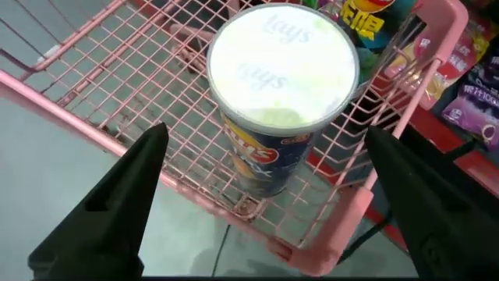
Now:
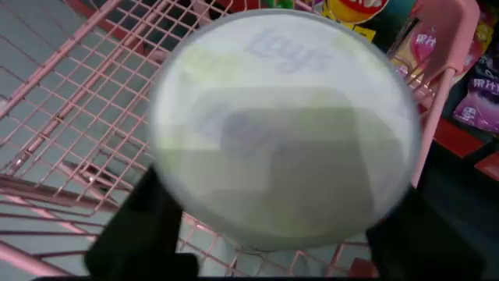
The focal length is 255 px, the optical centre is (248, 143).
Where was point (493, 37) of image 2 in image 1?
[488, 51]
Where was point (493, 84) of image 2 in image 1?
[480, 92]
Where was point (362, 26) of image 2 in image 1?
[375, 15]
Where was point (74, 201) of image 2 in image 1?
[111, 139]
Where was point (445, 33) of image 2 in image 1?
[439, 32]
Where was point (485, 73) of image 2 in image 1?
[475, 81]
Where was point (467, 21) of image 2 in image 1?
[457, 24]
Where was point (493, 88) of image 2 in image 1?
[480, 95]
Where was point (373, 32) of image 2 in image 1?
[382, 21]
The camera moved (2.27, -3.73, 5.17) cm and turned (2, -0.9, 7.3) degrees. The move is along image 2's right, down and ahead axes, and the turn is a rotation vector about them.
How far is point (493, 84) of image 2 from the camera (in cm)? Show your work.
Same point in image 1: (480, 92)
Lens distortion: small
Corrected for the turn = (480, 92) rotated by (-2, 0.9, -7.3) degrees = (478, 71)
Parallax in x = 478 − 493 = -15 px
Pixels from centre = 478 − 248 = 230 px
Depth = (focal length × move right − pixels from centre × move ahead) ÷ parallax = (255 × 2.27 − 230 × 5.17) ÷ (-15) = (578.85 − 1189.1) ÷ (-15) = -610.25 ÷ (-15) = 40.7 cm
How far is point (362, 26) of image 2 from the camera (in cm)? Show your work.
Same point in image 1: (375, 15)
Lens distortion: small
Corrected for the turn = (375, 15) rotated by (-2, 0.9, -7.3) degrees = (361, 10)
Parallax in y = 10 − 26 = -16 px
Pixels from centre = 10 − 143 = -133 px
Depth = (focal length × move down − pixels from centre × move ahead) ÷ parallax = (255 × (-3.73) − (-133) × 5.17) ÷ (-16) = (-951.15 − (-687.61)) ÷ (-16) = -263.54 ÷ (-16) = 16.5 cm
